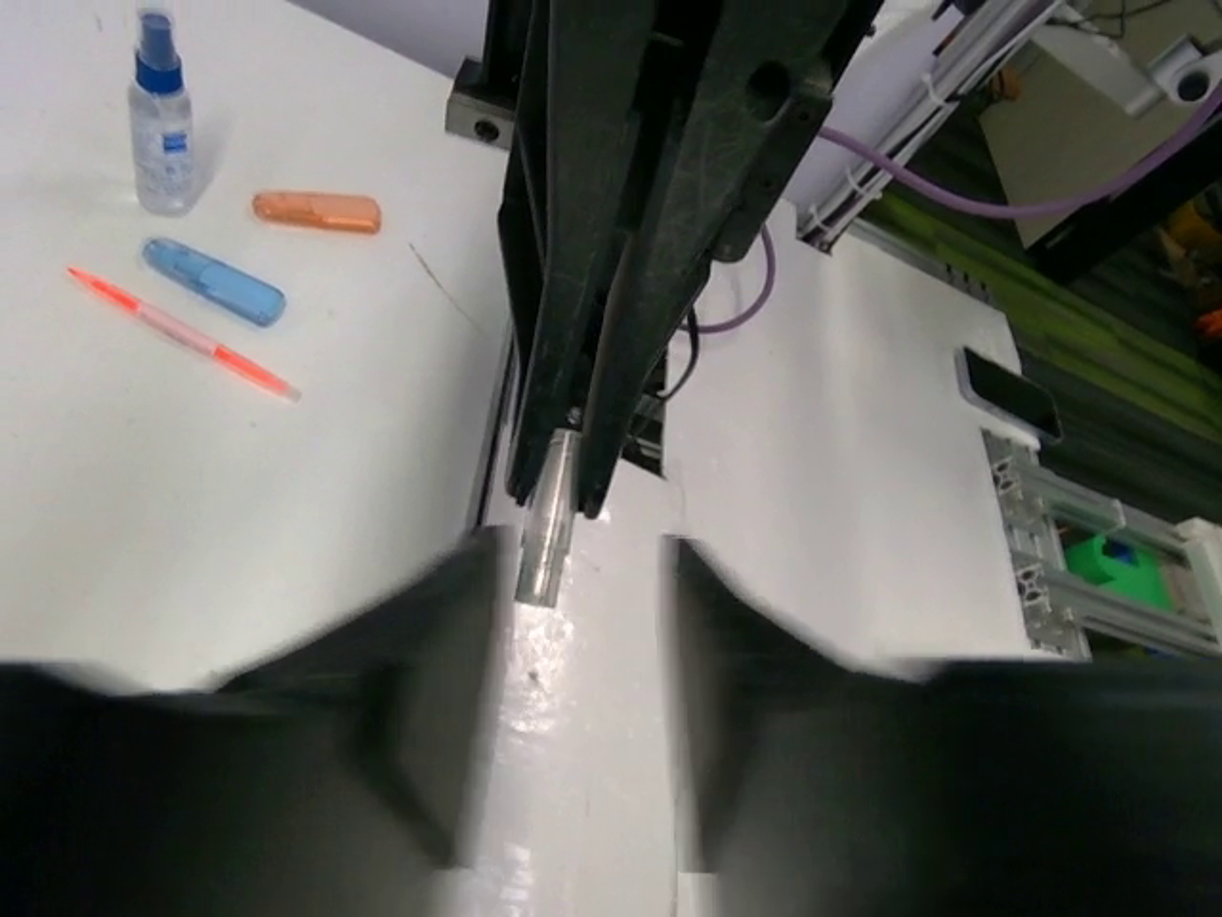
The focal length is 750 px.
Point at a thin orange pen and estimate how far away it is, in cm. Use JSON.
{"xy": [159, 319], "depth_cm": 44.2}
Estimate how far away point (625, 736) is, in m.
0.452
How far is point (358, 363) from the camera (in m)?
0.494
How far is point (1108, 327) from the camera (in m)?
3.246
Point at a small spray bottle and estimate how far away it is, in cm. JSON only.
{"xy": [163, 144], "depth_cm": 43.4}
